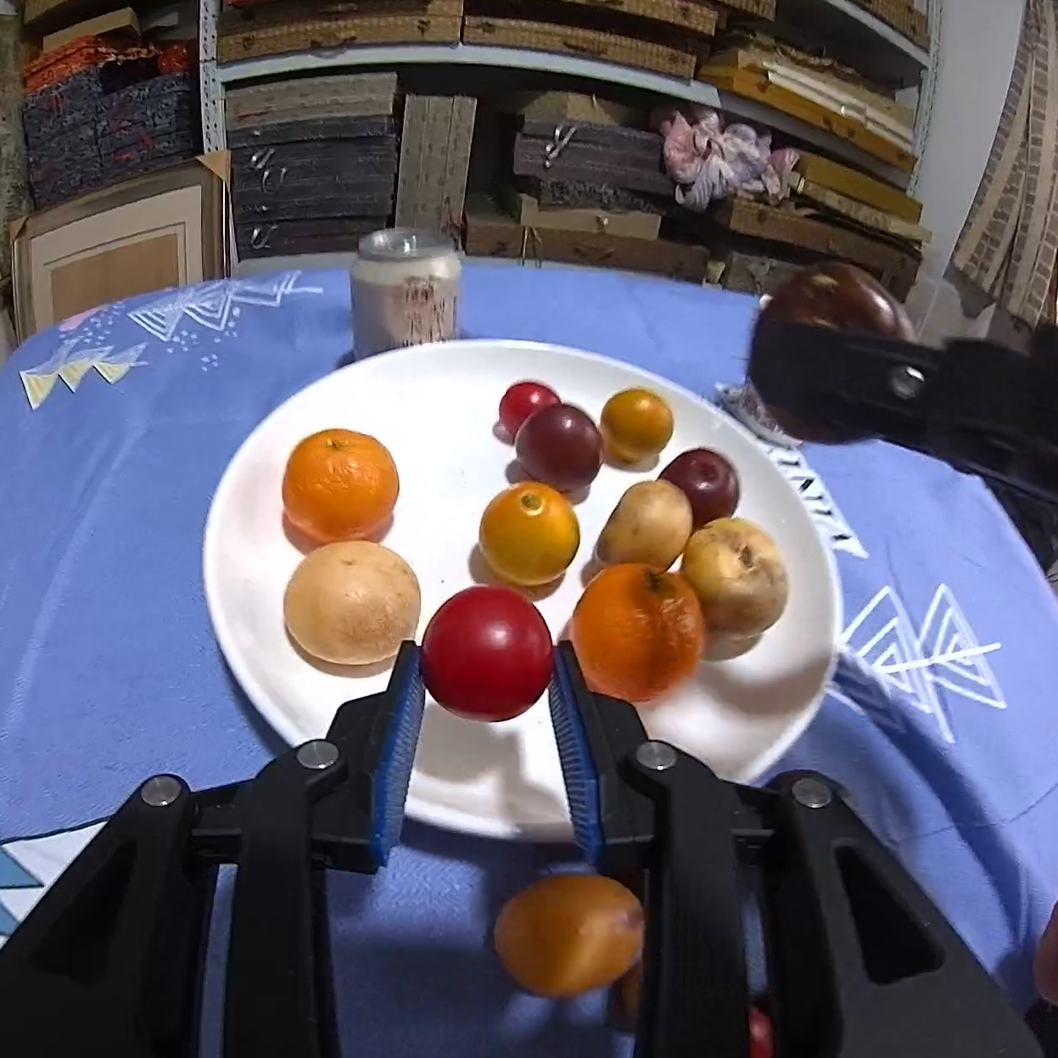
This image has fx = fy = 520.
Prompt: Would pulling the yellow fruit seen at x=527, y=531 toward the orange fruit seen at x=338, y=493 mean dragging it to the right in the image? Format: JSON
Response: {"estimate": "no"}

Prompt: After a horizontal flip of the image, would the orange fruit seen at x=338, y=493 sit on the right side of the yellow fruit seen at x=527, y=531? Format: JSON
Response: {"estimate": "yes"}

